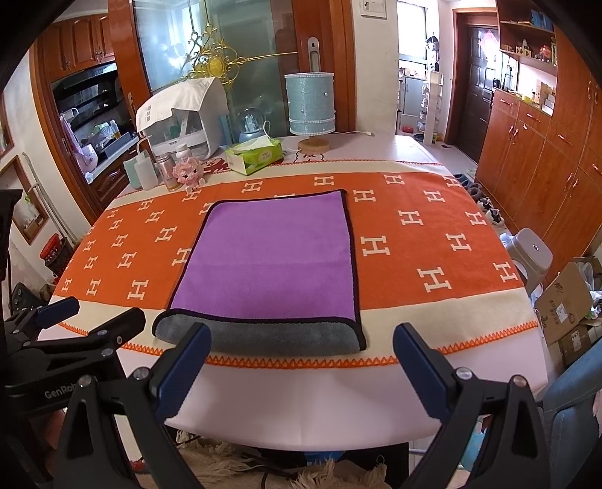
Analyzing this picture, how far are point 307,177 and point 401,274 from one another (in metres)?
0.34

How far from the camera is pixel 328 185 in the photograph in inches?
20.20

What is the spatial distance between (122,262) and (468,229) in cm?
76.1

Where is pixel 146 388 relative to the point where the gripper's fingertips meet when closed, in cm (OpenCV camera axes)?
(-6.0, 1.3, -6.7)

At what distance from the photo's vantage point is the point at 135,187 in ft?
2.13

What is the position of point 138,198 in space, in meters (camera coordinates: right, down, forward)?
(-0.546, -0.200, 0.609)

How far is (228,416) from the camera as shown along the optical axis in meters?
0.22

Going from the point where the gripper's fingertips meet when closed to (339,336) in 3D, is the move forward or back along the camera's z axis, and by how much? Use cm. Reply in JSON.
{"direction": "forward", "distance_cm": 13.8}

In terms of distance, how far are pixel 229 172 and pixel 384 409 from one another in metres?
0.66

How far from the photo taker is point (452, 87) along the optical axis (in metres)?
1.89

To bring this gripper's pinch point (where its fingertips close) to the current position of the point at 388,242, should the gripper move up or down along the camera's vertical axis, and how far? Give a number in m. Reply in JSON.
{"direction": "up", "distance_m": 0.064}

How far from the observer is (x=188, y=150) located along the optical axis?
61.5 centimetres

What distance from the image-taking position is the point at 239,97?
2.263 feet

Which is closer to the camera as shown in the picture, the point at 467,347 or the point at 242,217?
the point at 467,347

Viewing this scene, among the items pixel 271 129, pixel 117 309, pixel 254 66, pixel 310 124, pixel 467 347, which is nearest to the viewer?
pixel 467 347

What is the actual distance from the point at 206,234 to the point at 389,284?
1.144ft

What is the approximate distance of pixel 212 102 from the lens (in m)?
0.61

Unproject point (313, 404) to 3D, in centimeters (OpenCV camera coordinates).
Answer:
(1.4, 16.9, 22.9)

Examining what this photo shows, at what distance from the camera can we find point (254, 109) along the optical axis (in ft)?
2.00

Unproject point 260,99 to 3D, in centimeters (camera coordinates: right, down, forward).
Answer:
(-15.7, -60.6, 71.3)

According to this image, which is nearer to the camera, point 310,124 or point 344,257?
point 344,257

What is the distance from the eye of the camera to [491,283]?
29.7 cm

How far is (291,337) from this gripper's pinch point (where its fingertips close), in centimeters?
15.7

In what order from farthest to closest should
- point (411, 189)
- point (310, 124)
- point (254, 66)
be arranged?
point (254, 66), point (310, 124), point (411, 189)

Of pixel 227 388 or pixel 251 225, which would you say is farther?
pixel 251 225

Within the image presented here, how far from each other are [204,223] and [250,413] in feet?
1.22

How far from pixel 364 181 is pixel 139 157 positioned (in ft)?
2.30
